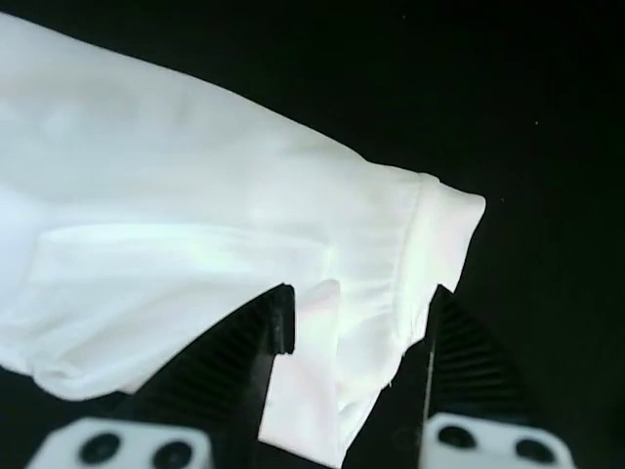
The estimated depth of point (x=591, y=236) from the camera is 19.4 cm.
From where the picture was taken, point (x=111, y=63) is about 18.0 cm away.
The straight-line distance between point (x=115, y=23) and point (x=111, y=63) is 1.6 cm.
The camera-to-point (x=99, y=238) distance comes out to 17.9 cm.
